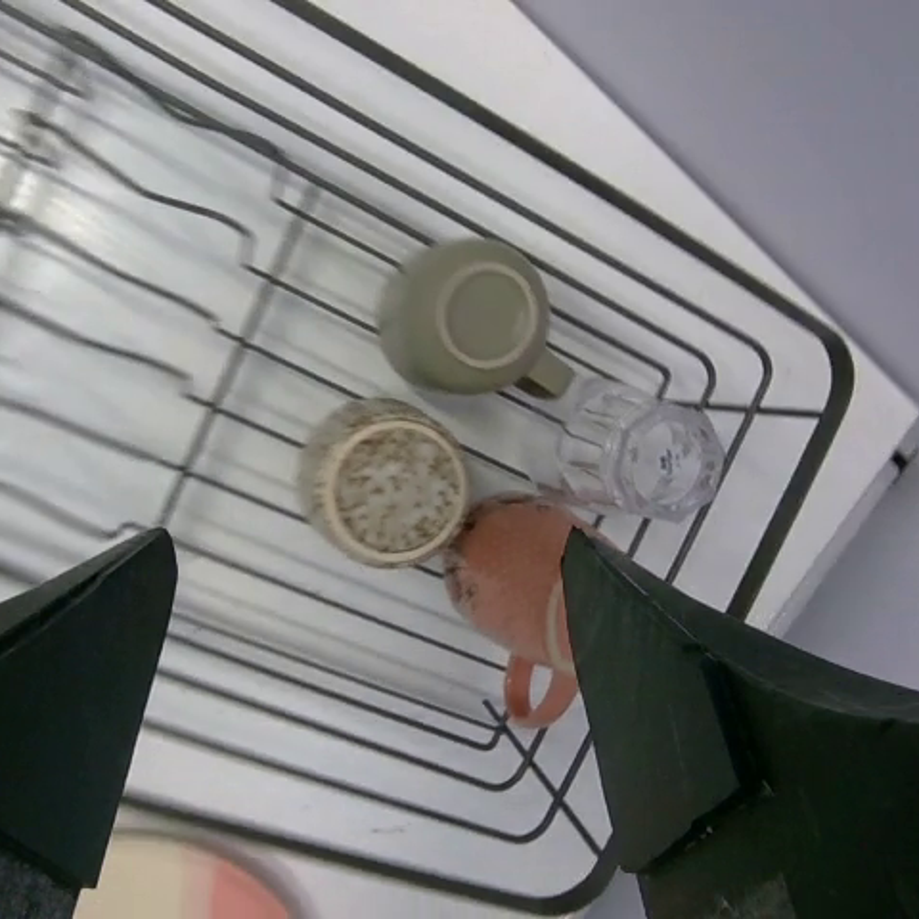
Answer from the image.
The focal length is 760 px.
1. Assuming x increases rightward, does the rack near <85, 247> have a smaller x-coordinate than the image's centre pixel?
yes
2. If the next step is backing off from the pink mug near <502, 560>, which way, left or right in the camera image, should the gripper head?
left
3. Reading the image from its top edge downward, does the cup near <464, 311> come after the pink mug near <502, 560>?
no
